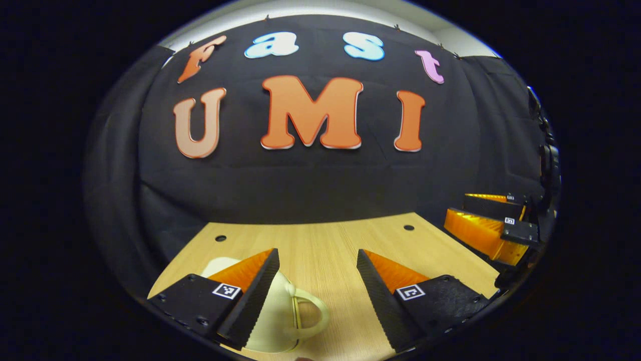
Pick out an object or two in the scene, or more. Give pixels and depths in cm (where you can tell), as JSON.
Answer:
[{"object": "wooden counter", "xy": [321, 240], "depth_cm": 62.4}, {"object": "suitcase", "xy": [273, 321]}]

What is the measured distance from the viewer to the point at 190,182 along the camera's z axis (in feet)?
1.886

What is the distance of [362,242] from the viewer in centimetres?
61.7

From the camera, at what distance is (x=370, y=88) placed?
0.507 metres

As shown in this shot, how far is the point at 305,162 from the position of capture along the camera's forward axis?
0.608 meters

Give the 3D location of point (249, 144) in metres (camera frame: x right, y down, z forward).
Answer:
(-0.271, -0.169, 0.556)

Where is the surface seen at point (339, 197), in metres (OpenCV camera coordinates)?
(0.084, 0.071, 0.686)

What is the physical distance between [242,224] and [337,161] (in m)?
0.567

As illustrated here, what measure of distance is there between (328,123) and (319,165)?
0.607 ft

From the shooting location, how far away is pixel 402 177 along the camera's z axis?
683 mm

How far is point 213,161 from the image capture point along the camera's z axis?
561 mm

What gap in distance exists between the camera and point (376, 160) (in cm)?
63.5

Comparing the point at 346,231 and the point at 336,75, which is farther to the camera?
the point at 346,231

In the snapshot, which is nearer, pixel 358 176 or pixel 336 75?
pixel 336 75

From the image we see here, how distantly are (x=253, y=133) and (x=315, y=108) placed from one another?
0.836ft

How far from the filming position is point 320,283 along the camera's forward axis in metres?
0.401

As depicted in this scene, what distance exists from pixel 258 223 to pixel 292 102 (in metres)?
0.617
